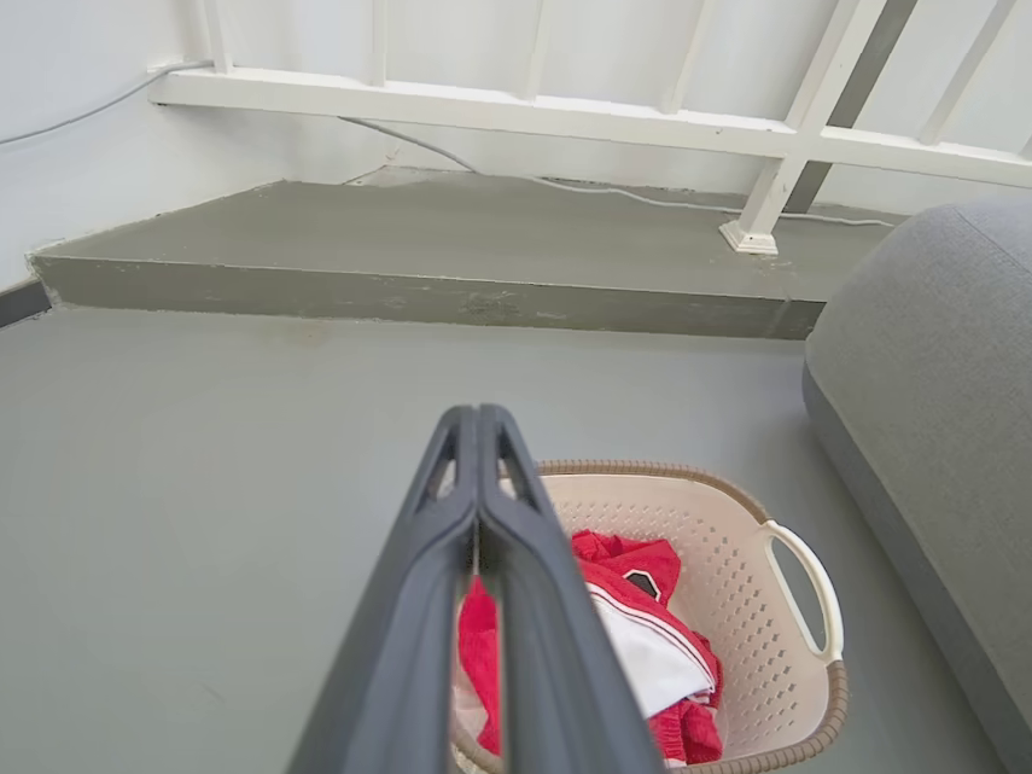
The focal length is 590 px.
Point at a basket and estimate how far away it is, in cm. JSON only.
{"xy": [635, 499], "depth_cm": 52.5}
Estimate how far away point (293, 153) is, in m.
0.93
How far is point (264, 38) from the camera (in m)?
0.78
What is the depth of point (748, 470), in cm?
69.4
